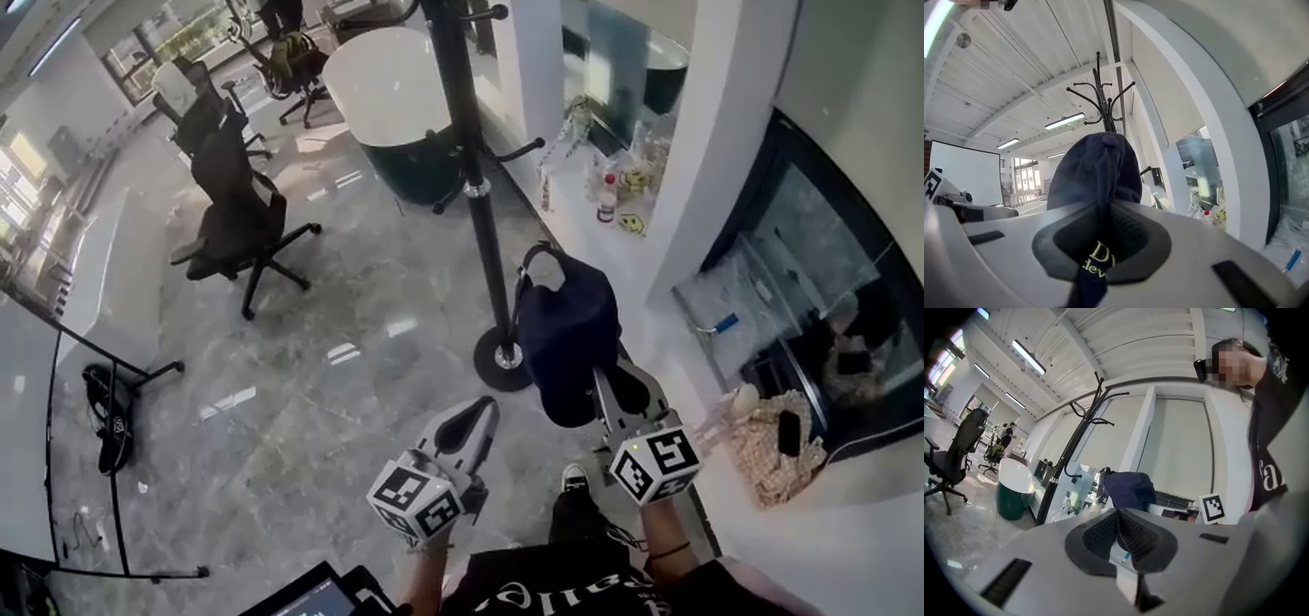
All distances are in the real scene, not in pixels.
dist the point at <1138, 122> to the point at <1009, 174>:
5.43 m.
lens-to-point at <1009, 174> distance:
3.52 m.
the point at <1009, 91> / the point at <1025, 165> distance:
3.48 m.
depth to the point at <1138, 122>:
2.69 m.
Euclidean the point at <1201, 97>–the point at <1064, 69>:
2.15 m.
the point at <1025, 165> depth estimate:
3.88 m.
